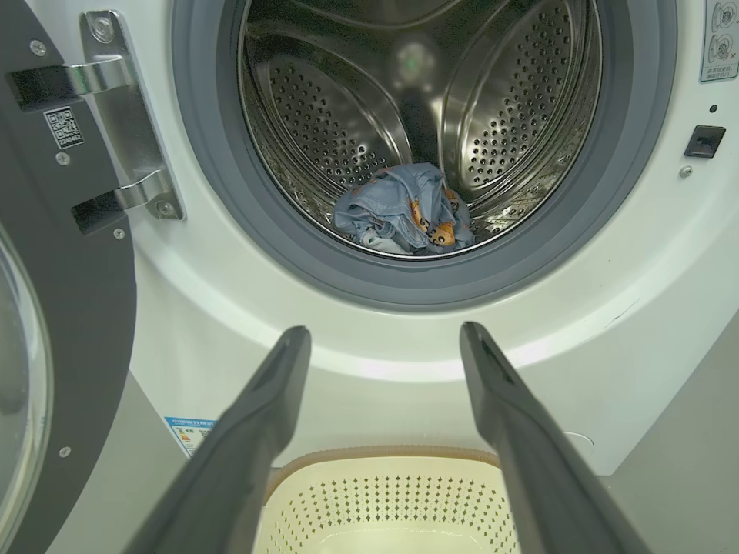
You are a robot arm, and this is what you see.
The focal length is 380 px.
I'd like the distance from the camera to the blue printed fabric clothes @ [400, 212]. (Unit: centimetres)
38.6 cm
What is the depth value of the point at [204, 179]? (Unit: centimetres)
27.8 cm
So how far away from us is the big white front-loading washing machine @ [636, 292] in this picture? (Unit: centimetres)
29.4 cm
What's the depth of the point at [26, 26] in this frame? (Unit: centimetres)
17.8 cm
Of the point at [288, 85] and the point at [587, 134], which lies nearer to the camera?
the point at [587, 134]
